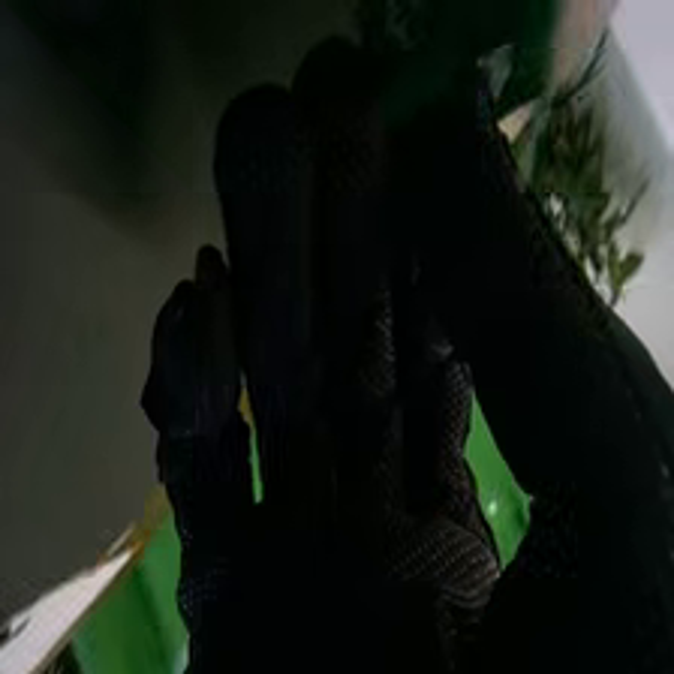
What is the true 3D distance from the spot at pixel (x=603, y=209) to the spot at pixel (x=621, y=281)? Best guess: 35 cm.
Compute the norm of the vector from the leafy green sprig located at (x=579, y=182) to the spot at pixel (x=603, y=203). Roughly 19 cm in a straight line.
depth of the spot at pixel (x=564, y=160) Depth: 263 cm.
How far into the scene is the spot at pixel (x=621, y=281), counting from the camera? I'd say 261 cm.
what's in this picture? A dark, backlit close-up of black textured finger-like shapes filling most of the view, with bright green material behind them and a leafy sprig at the upper right.
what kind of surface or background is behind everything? It's a plain, blurry background, dark grey on the left and pale grey on the right.
